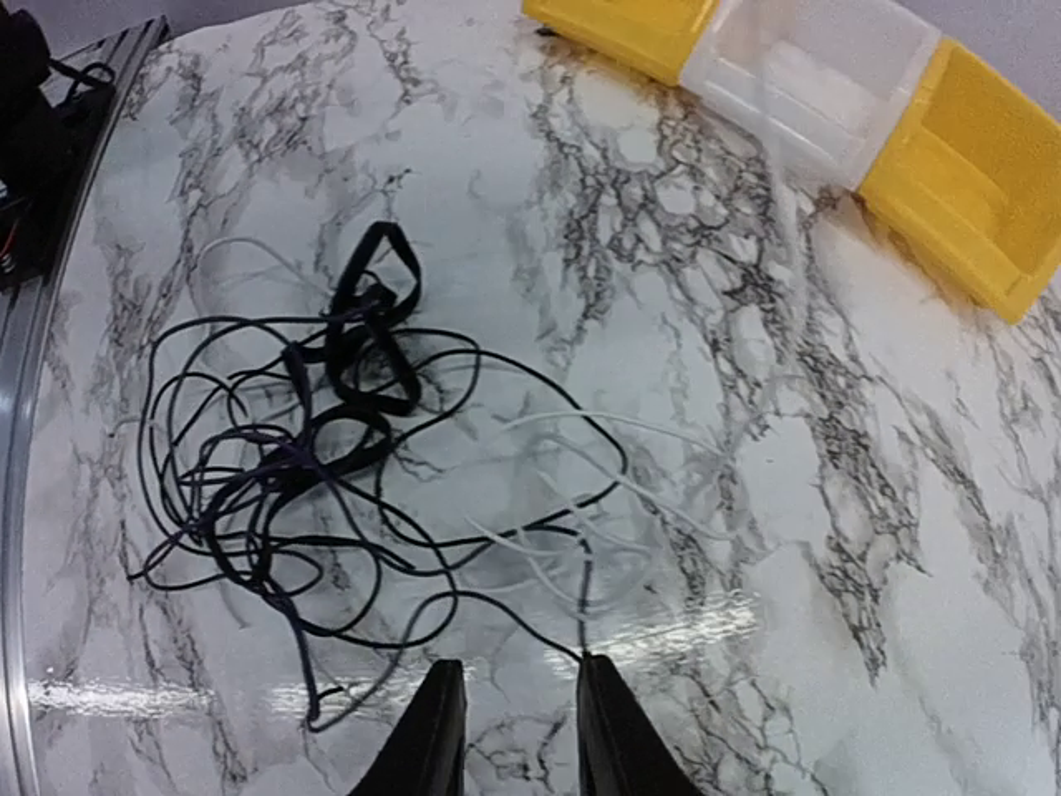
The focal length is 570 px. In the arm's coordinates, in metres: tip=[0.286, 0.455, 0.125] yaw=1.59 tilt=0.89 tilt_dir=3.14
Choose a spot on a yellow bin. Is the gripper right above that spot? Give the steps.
Yellow bin: pixel (964, 181)
Going straight down, the gripper lands at: (515, 663)
Error right in the picture ≈ 0.329 m
Error up in the picture ≈ 0.272 m
Picture right, in the arm's axes = (cos(yaw), sin(yaw)) = (cos(1.59), sin(1.59)) = (-0.019, 1.000)
Picture up, in the arm's axes = (-sin(yaw), cos(yaw)) = (-1.000, -0.019)
Move = error right × picture right + error up × picture up = 0.329 × (-0.019, 1.000) + 0.272 × (-1.000, -0.019) = (-0.278, 0.324) m
Goal = tip + move = (0.286, 0.455) + (-0.278, 0.324) = (0.008, 0.779) m
Distance to move = √((-0.278)² + 0.324²) = 0.427 m
Lined up (within 0.02 m)? 0.427 ≥ 0.02, so no
